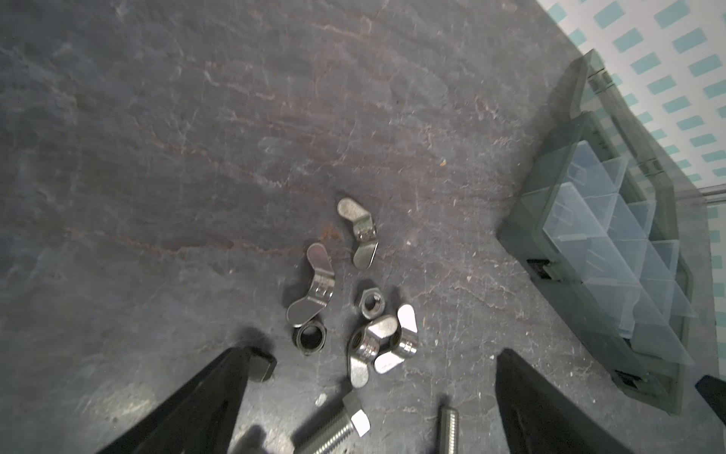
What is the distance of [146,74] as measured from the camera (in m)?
0.166

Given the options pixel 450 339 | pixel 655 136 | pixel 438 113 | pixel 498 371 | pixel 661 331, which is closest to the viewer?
pixel 498 371

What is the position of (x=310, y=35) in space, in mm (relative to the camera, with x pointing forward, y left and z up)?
(220, 50, 149)

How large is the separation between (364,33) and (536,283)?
0.309 m

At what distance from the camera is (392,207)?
230 mm

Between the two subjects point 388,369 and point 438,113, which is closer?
point 388,369

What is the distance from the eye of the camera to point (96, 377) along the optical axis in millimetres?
137

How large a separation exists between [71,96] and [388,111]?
0.218 metres

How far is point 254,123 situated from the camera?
7.48 inches

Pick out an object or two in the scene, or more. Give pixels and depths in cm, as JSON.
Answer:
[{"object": "black hex nut", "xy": [310, 338], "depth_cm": 17.7}, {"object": "dull silver hex nut", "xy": [369, 305], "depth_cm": 20.6}]

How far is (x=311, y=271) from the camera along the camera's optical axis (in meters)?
0.192

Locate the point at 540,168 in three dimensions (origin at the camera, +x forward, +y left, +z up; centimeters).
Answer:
(30.0, -20.5, 5.6)

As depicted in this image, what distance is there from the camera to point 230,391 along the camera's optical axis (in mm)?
92

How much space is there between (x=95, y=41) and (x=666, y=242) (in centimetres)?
63.0

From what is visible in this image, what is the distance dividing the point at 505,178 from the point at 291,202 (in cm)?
24.9

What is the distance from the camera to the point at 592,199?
305 millimetres

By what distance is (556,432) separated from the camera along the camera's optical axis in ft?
0.204

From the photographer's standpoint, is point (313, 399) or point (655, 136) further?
point (655, 136)
